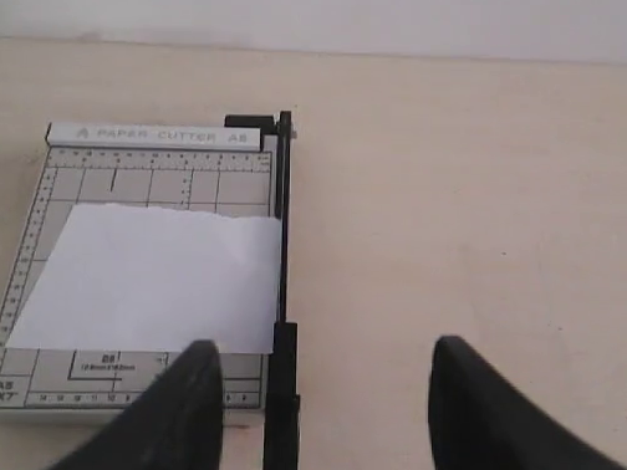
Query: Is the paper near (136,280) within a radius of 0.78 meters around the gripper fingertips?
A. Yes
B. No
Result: A
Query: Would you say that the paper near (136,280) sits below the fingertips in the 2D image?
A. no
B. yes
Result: A
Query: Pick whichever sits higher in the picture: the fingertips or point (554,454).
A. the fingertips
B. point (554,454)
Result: A
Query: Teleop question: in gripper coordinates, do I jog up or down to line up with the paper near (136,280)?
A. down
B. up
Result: A
